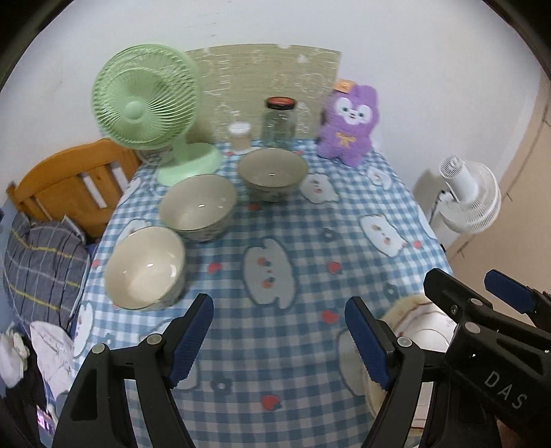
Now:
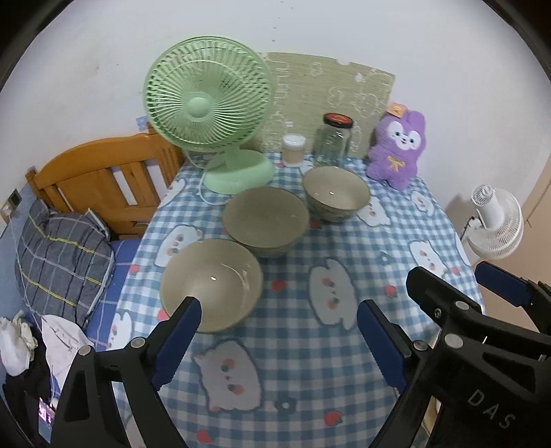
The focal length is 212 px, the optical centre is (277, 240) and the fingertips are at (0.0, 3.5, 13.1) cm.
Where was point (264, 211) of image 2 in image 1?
[196, 197]
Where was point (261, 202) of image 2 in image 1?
[194, 189]
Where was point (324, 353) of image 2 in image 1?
[259, 333]
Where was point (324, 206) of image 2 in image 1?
[257, 187]
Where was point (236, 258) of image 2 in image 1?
[165, 244]
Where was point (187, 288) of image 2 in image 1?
[128, 275]
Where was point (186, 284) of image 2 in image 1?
[127, 271]
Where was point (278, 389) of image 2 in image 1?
[214, 369]
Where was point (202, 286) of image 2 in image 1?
[141, 272]
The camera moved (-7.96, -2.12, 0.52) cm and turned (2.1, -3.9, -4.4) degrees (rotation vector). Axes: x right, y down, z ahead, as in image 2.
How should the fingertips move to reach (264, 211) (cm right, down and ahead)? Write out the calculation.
Match in image 1: (196, 197)
Lens distortion: too large to triangulate
Estimated depth ≈ 34.6 cm
Right of the camera ≈ -2.2 cm
Down from the camera ≈ -4.9 cm
From the fingertips = (right, down, depth) - fingertips = (-2.2, -4.9, 34.6) - (0.0, 3.5, 13.1) = (-2.2, -8.4, 21.5) cm
Between the fingers? no
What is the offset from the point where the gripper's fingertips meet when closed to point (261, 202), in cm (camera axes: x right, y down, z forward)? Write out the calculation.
Match in image 1: (194, 189)
Lens distortion: too large to triangulate
Estimated depth ≈ 34.4 cm
Right of the camera ≈ -2.7 cm
Down from the camera ≈ -6.3 cm
From the fingertips = (right, down, depth) - fingertips = (-2.7, -6.3, 34.4) - (0.0, 3.5, 13.1) = (-2.7, -9.8, 21.3) cm
Between the fingers? no
